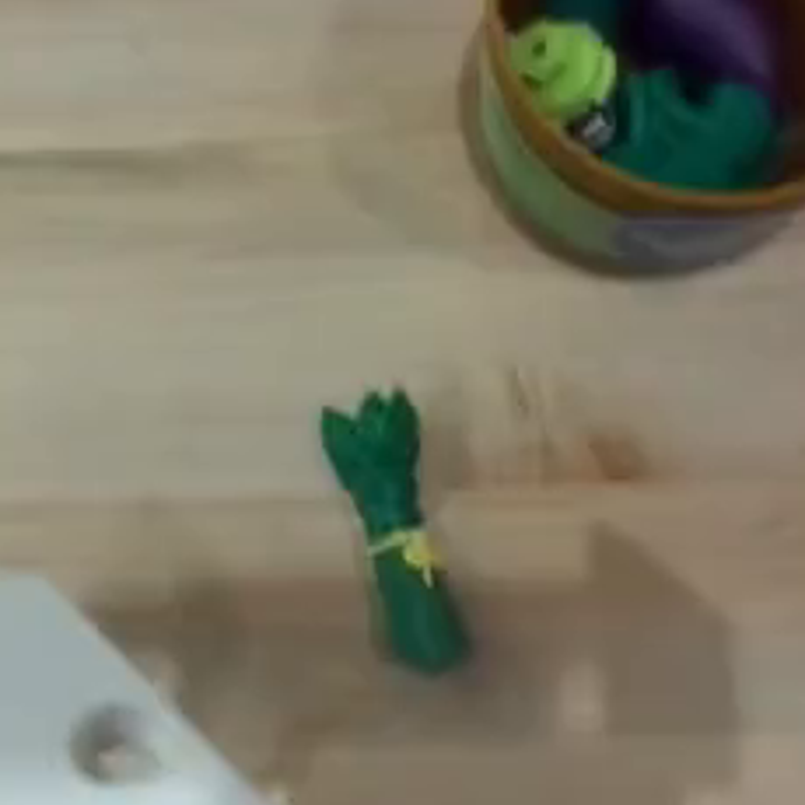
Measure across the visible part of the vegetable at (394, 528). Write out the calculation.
Real size: about 10.4 cm
Edges: (361, 395), (431, 674)
Size in pixels = sqrt((431 - 361)^2 + (674 - 395)^2) = 288 px
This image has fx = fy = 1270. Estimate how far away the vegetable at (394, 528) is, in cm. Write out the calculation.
Distance from the camera = focal length * real size / size in pixels = 1270 * 10.4 / 288 = 45.9 cm
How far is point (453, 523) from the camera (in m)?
0.460
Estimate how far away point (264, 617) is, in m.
0.454
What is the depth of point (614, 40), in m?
0.468
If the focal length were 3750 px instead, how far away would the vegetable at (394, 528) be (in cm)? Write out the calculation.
Distance from the camera = focal length * real size / size in pixels = 3750 * 10.4 / 288 = 135.4 cm
